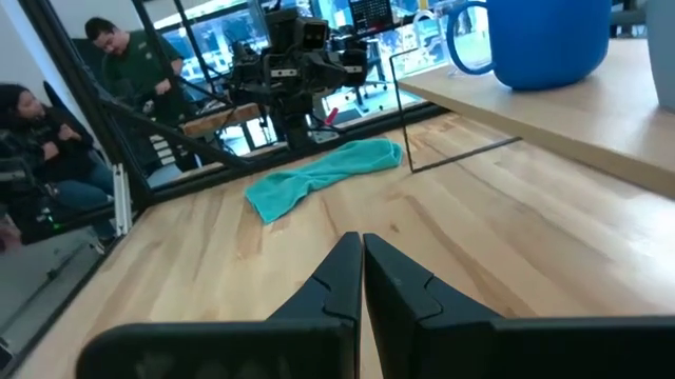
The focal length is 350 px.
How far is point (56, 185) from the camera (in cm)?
223.5
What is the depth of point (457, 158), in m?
0.552
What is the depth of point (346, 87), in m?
0.593
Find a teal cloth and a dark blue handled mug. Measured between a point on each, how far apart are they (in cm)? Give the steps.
Teal cloth: at (369, 156), depth ≈ 60.2 cm
Dark blue handled mug: at (550, 33), depth ≈ 24.7 cm
Offset across the image ≈ 11.2 cm
Depth offset = 60.2 − 24.7 = 35.5 cm
Total distance = √(offset across the image² + depth offset²) = √(11.2² + 35.5²) = 37.2 cm
